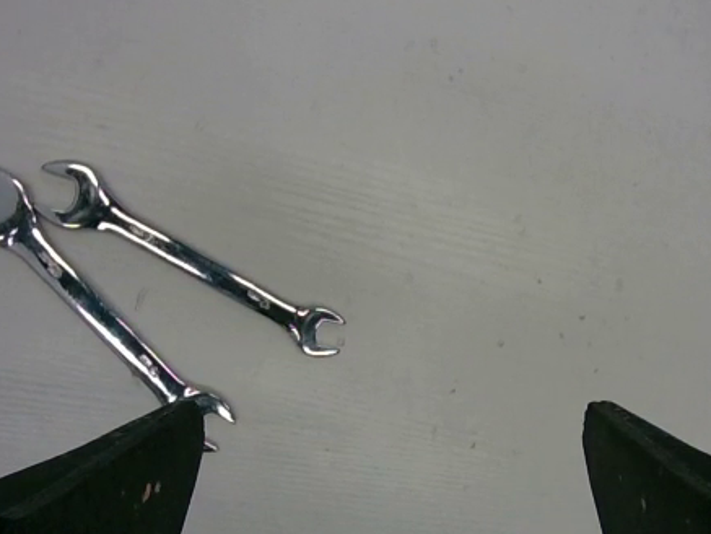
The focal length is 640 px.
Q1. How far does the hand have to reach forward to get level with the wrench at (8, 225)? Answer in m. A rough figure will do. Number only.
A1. 0.13

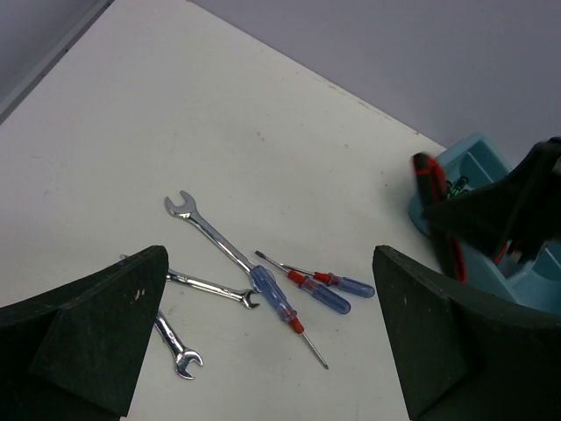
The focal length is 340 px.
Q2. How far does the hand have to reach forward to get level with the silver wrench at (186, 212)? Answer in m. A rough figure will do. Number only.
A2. 0.20

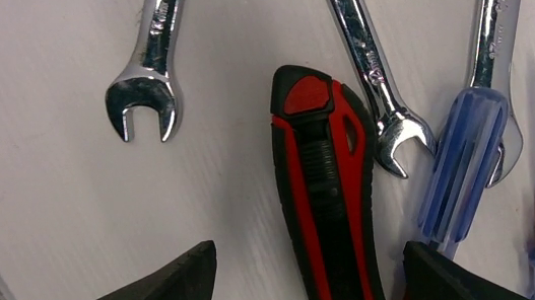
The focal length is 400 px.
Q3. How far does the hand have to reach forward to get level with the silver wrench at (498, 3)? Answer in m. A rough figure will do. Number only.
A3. 0.07

